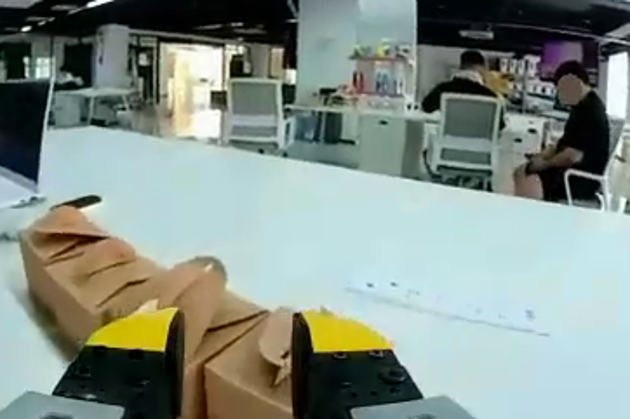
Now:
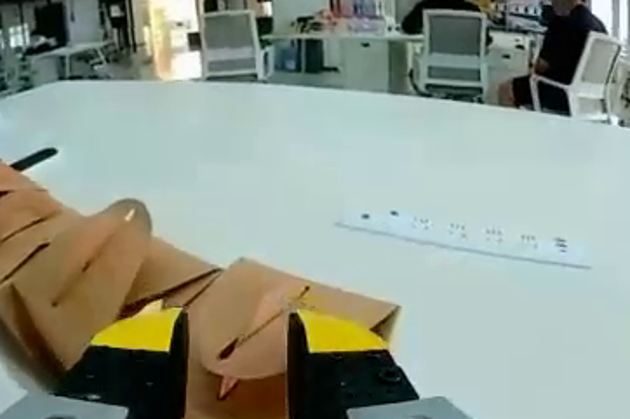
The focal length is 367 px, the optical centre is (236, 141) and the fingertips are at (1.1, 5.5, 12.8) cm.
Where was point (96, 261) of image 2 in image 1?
[182, 300]
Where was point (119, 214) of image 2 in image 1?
[198, 266]
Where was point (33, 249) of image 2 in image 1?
[121, 285]
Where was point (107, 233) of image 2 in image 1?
[190, 280]
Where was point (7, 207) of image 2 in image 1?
[100, 250]
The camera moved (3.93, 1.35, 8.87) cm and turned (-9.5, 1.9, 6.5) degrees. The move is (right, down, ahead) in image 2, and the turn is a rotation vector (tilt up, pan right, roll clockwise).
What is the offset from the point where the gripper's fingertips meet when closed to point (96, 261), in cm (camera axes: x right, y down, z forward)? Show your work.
Same point in image 1: (182, 300)
Lens distortion: too large to triangulate
Depth by eye ≈ 17.4 cm
Right of the camera ≈ -7.3 cm
Down from the camera ≈ 6.3 cm
From the fingertips = (right, down, depth) - fingertips = (-7.3, 6.3, 17.4) - (1.1, 5.5, 12.8) = (-8.4, 0.8, 4.6) cm
Is that point where the fingertips would close? no
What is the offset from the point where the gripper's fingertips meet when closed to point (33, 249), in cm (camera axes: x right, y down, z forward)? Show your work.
Same point in image 1: (121, 285)
Lens distortion: too large to triangulate
Depth by eye ≈ 21.0 cm
Right of the camera ≈ -13.5 cm
Down from the camera ≈ 7.2 cm
From the fingertips = (right, down, depth) - fingertips = (-13.5, 7.2, 21.0) - (1.1, 5.5, 12.8) = (-14.6, 1.7, 8.2) cm
Is that point where the fingertips would close? no
